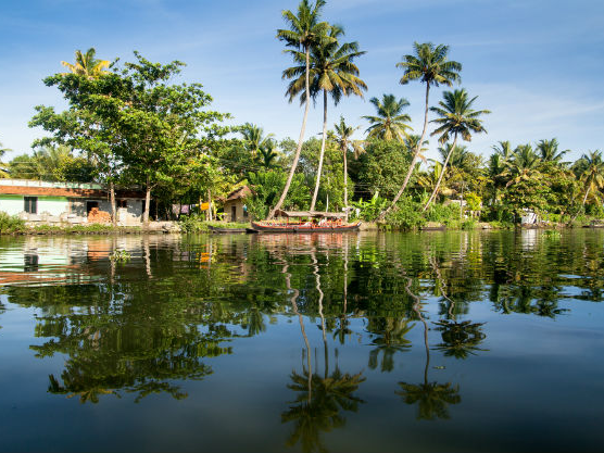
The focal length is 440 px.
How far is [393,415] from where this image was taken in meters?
2.69

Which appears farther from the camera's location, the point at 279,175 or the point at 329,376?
the point at 279,175

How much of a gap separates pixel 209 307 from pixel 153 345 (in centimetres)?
167

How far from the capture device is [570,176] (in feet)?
193

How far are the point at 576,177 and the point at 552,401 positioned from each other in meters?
73.7

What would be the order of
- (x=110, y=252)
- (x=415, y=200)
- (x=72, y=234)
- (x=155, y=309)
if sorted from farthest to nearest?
(x=415, y=200)
(x=72, y=234)
(x=110, y=252)
(x=155, y=309)

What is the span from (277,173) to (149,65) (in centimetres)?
1368

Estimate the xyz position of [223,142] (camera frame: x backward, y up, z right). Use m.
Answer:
(-34.62, 6.61, -6.23)

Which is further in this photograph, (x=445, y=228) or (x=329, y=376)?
(x=445, y=228)

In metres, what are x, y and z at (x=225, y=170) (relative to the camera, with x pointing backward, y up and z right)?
(-39.77, 5.13, -6.95)

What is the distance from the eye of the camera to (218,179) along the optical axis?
37.2 m

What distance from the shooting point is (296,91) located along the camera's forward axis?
36185 mm

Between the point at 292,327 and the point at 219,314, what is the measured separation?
1.08 metres

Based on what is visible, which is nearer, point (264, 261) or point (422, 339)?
point (422, 339)

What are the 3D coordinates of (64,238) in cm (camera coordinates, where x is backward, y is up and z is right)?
(-2570, -70, -1396)

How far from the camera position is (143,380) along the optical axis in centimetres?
323

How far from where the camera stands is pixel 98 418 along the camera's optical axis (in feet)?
8.73

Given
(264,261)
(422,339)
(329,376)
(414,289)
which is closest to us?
(329,376)

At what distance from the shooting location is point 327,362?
11.9ft

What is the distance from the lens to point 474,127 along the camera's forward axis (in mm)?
44390

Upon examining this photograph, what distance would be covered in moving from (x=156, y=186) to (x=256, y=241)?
1770 cm

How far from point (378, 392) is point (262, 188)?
3613 cm

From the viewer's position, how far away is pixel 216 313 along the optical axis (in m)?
5.37
